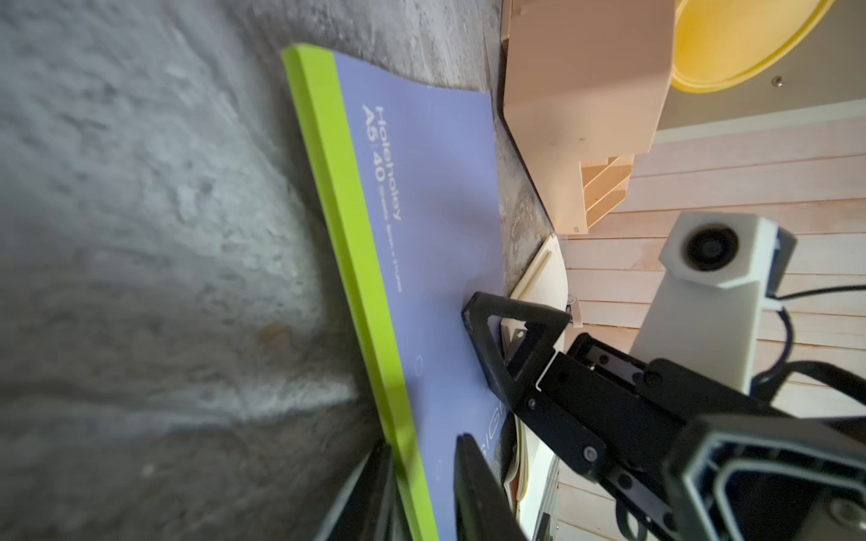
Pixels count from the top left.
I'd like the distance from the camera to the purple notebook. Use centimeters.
around 10.6 centimeters
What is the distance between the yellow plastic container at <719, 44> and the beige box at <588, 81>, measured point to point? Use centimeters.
around 12.7 centimeters
